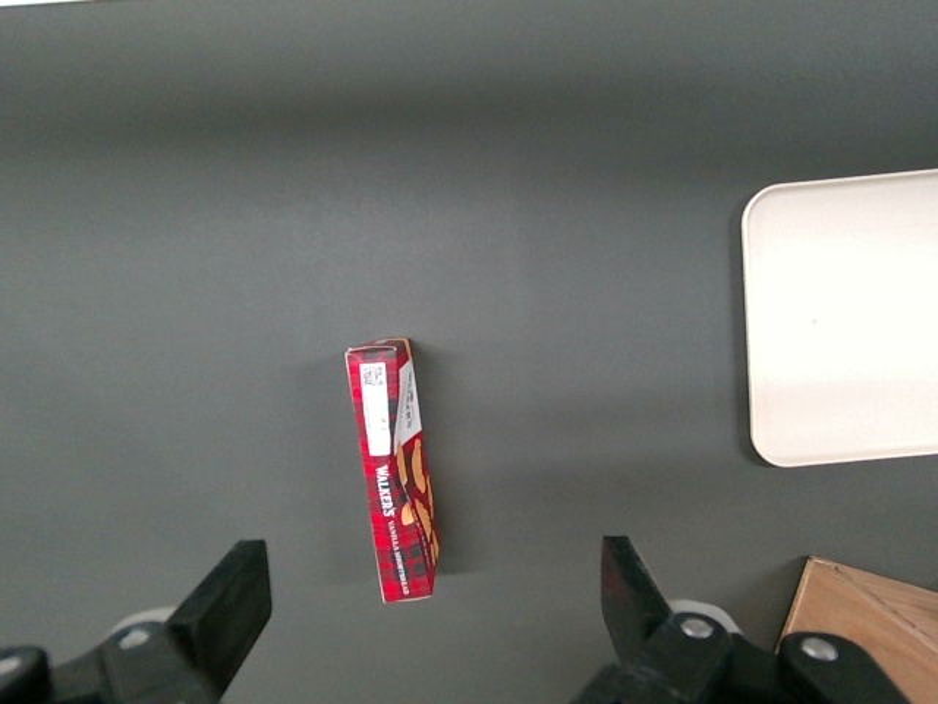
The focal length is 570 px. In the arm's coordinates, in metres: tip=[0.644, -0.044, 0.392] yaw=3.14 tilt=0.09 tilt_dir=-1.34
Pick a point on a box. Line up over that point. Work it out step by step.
Box: at (383, 382)
Where the gripper would land: (466, 380)
Gap right in the image ≈ -0.063 m
Gap up in the image ≈ 0.012 m
Image right, in the arm's axes = (cos(yaw), sin(yaw)) = (cos(3.14), sin(3.14)) = (-1.000, 0.002)
Image up, in the arm's axes = (-sin(yaw), cos(yaw)) = (-0.002, -1.000)
Move = gap right × image right + gap up × image up = -0.063 × (-1.000, 0.002) + 0.012 × (-0.002, -1.000) = (0.063, -0.012) m
Target = tip + move = (0.644, -0.044) + (0.063, -0.012) = (0.707, -0.056) m
Length of the move = √(0.063² + (-0.012)²) = 0.064 m
Lined up to begin with (within 0.02 m)? 0.064 ≥ 0.02, so no
